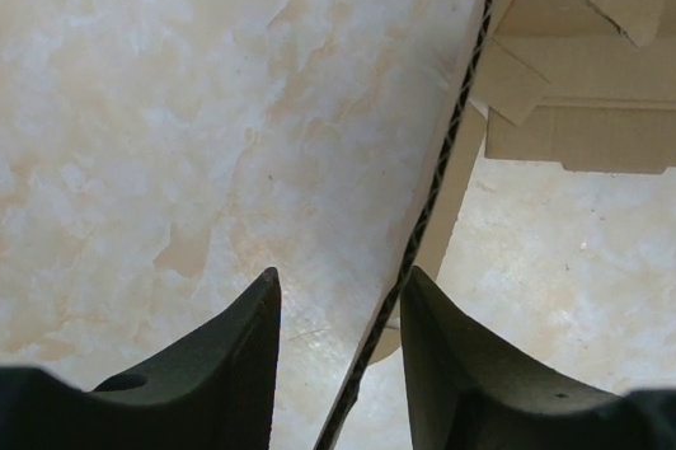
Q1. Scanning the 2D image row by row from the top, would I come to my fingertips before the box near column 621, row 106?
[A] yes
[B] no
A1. B

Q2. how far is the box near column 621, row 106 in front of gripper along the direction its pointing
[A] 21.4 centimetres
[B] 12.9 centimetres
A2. B

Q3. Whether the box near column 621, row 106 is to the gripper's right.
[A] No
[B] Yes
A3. B

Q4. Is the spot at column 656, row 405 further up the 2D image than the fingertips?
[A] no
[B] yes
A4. A

